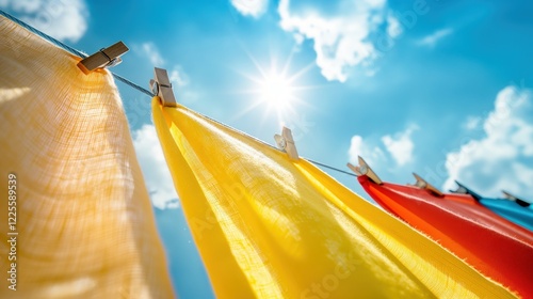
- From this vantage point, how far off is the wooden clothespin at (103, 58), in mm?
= 445
